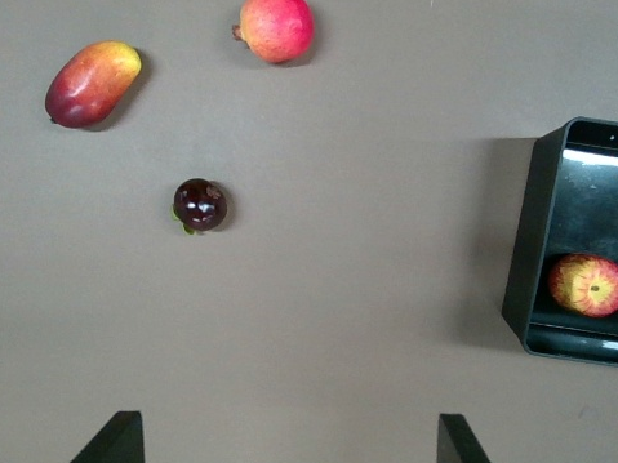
An instruction says 'move ___ from the apple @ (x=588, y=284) to reach the pinkish fruit @ (x=275, y=26)' in the camera's view. Which word would make it wrong, left or right?
right
Scanning the image like a line of Arabic text, which would you come to first, the oval fruit @ (x=83, y=93) or the apple?
the apple
Would a gripper starting at the left edge of the image have less or more risk of hitting the oval fruit @ (x=83, y=93) than one at the right edge?
more
